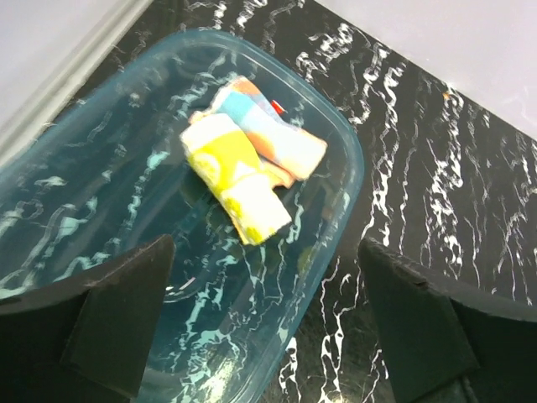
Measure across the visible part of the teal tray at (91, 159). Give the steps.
True size ~ 32.8 cm
Edges: (61, 120), (306, 307)
Apparent size = sqrt((306 - 61)**2 + (307 - 120)**2) = 308 px
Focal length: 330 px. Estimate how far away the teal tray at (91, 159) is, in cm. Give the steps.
Depth = focal length * true size / apparent size = 330 * 32.8 / 308 = 35.1 cm
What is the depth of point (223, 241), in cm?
35.5
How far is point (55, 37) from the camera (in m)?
0.358
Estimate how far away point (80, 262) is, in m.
0.300
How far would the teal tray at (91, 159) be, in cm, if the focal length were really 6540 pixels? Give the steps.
Depth = focal length * true size / apparent size = 6540 * 32.8 / 308 = 696.5 cm
